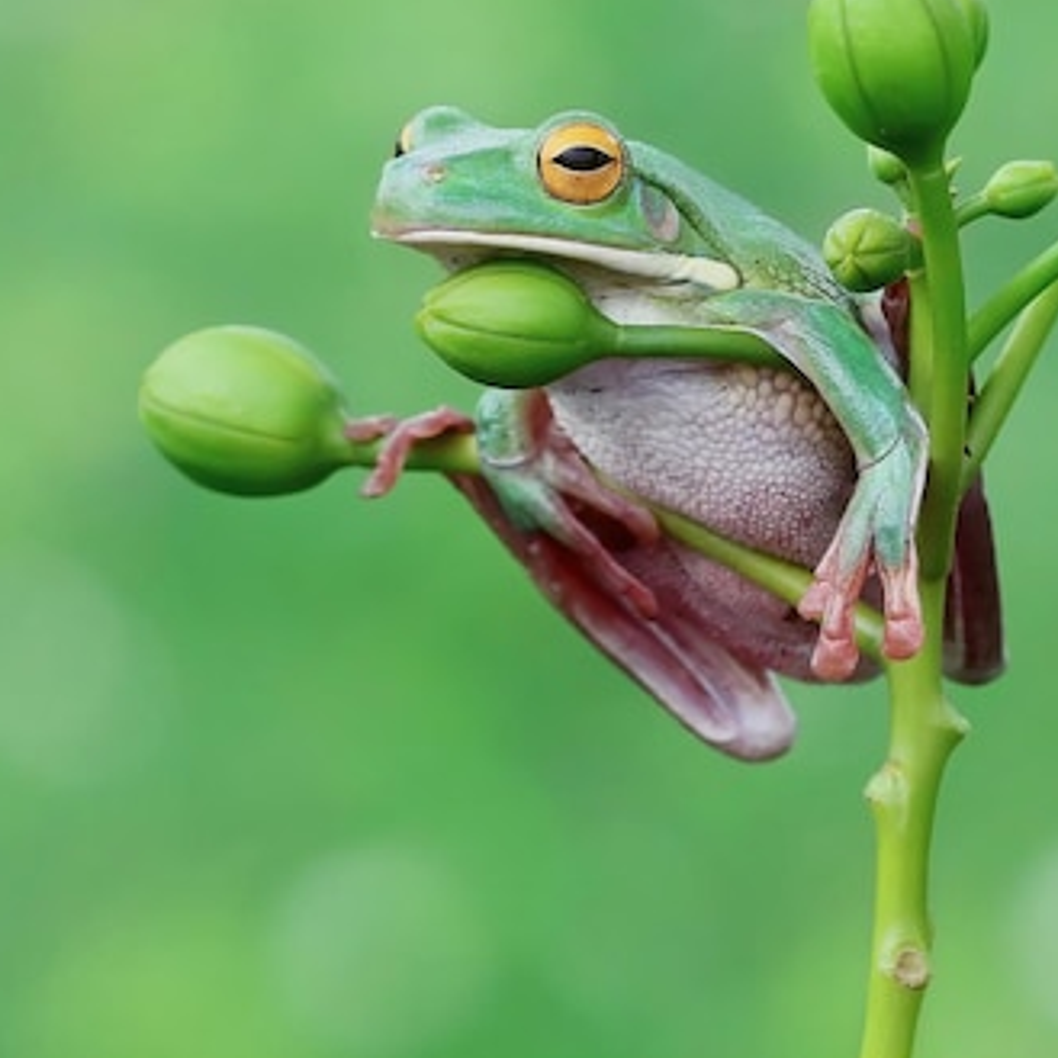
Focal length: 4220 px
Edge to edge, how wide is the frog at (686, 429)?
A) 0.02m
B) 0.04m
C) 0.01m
B
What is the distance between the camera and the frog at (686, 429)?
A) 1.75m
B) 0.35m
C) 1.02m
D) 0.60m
B
